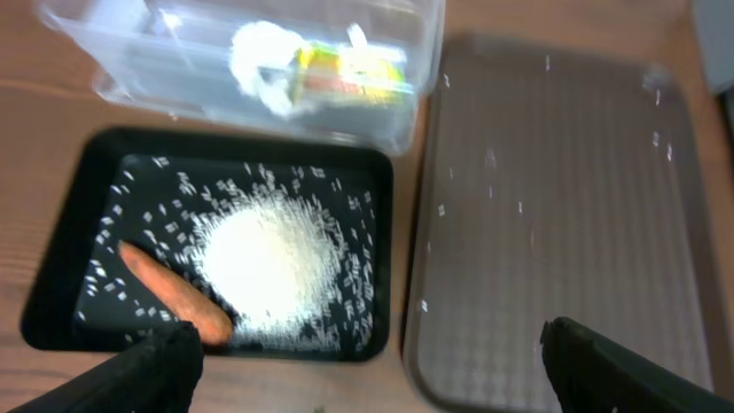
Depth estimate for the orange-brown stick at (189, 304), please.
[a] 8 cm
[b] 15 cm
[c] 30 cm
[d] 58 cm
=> [c] 30 cm
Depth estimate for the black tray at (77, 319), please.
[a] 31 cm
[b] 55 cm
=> [a] 31 cm
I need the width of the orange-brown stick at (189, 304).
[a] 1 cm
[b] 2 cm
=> [b] 2 cm
